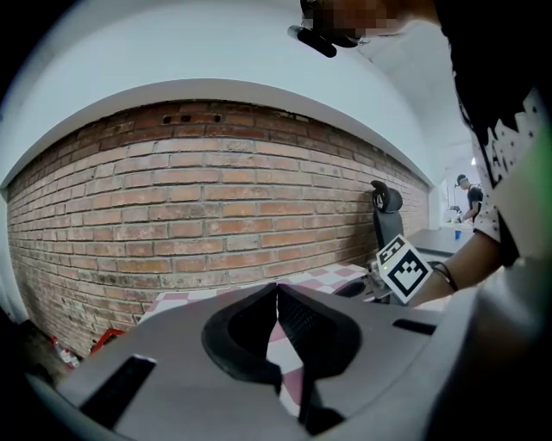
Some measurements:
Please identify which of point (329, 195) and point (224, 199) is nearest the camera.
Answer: Comparing point (329, 195) and point (224, 199), the smaller distance from the camera belongs to point (224, 199).
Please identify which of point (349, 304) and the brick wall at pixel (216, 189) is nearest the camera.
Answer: Comparing point (349, 304) and the brick wall at pixel (216, 189), the smaller distance from the camera belongs to point (349, 304).
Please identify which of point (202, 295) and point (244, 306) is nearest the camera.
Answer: Comparing point (202, 295) and point (244, 306), the smaller distance from the camera belongs to point (244, 306).
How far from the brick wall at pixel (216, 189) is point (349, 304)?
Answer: Point (349, 304) and the brick wall at pixel (216, 189) sit about 44.4 centimetres from each other.
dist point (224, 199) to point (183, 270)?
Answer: Measured point to point, point (224, 199) and point (183, 270) are 28.1 centimetres apart.
